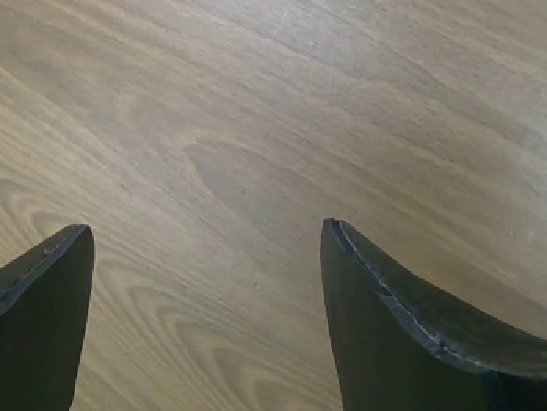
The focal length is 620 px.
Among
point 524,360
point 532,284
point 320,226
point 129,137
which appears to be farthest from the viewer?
point 129,137

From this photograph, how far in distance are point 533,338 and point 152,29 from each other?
0.709 ft

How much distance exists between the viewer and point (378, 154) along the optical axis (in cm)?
23.5

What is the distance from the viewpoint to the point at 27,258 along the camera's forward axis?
117 millimetres

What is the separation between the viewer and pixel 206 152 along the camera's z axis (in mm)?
257

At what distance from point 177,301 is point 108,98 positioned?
94mm

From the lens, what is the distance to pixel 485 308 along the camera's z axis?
0.228 metres

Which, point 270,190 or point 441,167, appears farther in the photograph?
point 270,190

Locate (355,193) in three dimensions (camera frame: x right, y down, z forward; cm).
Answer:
(3.1, -0.5, 23.9)

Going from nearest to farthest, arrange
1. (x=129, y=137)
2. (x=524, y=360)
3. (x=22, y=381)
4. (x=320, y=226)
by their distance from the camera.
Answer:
(x=524, y=360), (x=22, y=381), (x=320, y=226), (x=129, y=137)

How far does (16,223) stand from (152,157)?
8.1 centimetres

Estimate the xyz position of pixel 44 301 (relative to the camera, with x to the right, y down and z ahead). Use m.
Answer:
(-0.041, 0.017, 0.109)

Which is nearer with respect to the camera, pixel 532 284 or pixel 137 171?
pixel 532 284

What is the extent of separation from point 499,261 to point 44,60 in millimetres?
212

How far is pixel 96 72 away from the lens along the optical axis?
270 millimetres

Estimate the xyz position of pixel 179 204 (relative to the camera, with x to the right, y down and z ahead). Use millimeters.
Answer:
(-40, -1, 263)

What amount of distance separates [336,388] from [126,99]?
0.148 meters

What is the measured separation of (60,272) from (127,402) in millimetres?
177

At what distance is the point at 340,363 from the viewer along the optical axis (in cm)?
13.3

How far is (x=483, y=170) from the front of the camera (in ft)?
0.734

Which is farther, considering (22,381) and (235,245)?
(235,245)

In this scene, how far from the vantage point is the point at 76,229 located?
13.5cm

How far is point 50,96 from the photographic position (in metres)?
0.279
